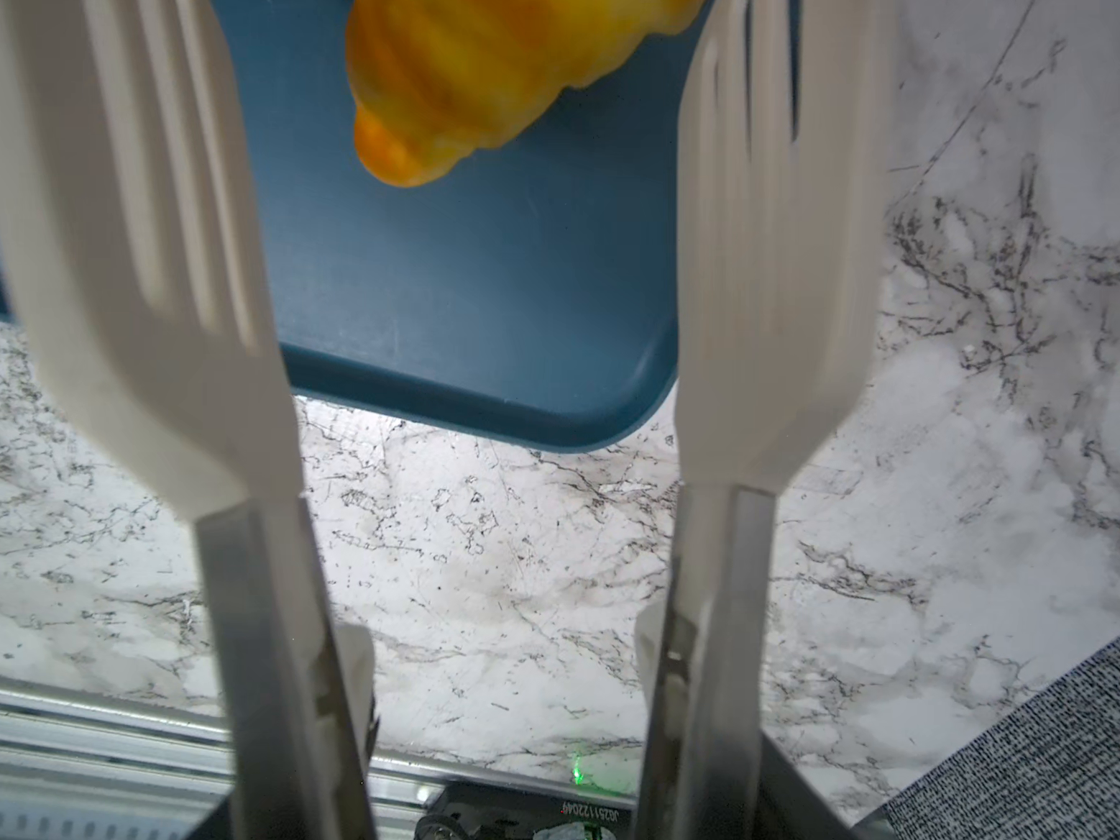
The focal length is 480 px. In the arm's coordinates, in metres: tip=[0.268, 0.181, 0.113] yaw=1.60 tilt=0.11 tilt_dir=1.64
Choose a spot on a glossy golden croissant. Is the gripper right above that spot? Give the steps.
Glossy golden croissant: pixel (425, 101)
Where the gripper would land: (495, 443)
Offset right in the picture ≈ -0.013 m
Offset up in the picture ≈ 0.095 m
Picture right, in the arm's axes = (cos(yaw), sin(yaw)) = (cos(1.60), sin(1.60)) = (-0.029, 1.000)
Picture up, in the arm's axes = (-sin(yaw), cos(yaw)) = (-1.000, -0.029)
Move = offset right * picture right + offset up * picture up = -0.013 * (-0.029, 1.000) + 0.095 * (-1.000, -0.029) = (-0.095, -0.016) m
New position = tip + move = (0.268, 0.181) + (-0.095, -0.016) = (0.173, 0.165) m
Distance to move = sqrt((-0.095)^2 + (-0.016)^2) = 0.096 m
Lined up (within 0.02 m)? 0.096 >= 0.02, so no
